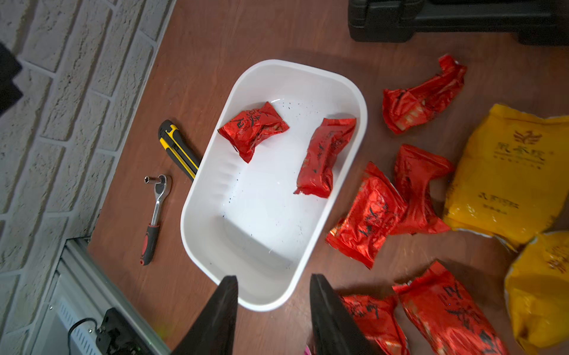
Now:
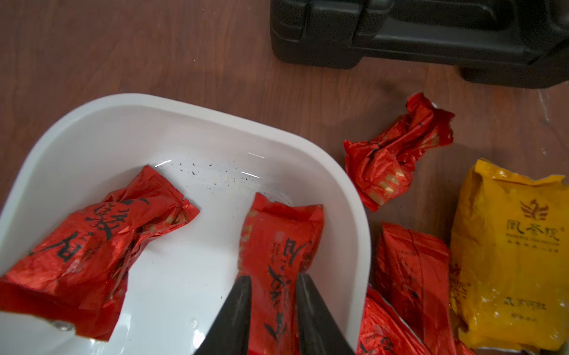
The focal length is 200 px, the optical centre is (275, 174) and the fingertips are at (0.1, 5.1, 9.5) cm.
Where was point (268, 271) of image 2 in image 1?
[318, 146]
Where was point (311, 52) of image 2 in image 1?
[372, 33]
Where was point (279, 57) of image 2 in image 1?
[353, 38]
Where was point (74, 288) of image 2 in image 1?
[239, 141]
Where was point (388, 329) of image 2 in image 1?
[387, 196]
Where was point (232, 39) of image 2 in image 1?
[325, 30]
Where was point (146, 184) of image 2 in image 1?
[267, 109]
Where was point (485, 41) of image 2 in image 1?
[509, 11]
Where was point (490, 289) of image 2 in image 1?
[470, 187]
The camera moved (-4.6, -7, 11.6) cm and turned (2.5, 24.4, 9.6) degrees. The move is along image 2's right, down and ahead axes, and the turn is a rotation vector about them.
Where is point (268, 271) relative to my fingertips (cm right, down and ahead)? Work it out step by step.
Match in image 1: (318, 146)
Lens distortion: small, but non-square pixels can throw off triangulation
Depth by eye ≈ 10.4 cm
Right of the camera ≈ -0.4 cm
Down from the camera ≈ 4.7 cm
Offset = (right, down, depth) − fingertips = (-0.4, 4.7, 10.4) − (0.1, 5.1, 9.5) = (-0.5, -0.4, 0.9) cm
Between the fingers? maybe
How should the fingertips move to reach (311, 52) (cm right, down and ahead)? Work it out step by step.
Match in image 1: (372, 33)
Lens distortion: small
Corrected for the turn = (372, 33) rotated by (-2.5, -24.4, -9.6) degrees = (258, 50)
Parallax in x = 258 − 311 = -53 px
Pixels from centre = 258 − 275 = -17 px
Depth = (focal length × move right − pixels from centre × move ahead) ÷ parallax = (200 × (-4.6) − (-17) × 11.6) ÷ (-53) = (-920 − (-197.2)) ÷ (-53) = -722.8 ÷ (-53) = 13.6 cm
Right of the camera ≈ 2.4 cm
Down from the camera ≈ -7.8 cm
Offset = (right, down, depth) − fingertips = (2.4, -7.8, 13.6) − (0.1, 5.1, 9.5) = (2.3, -12.9, 4.1) cm
Between the fingers? no
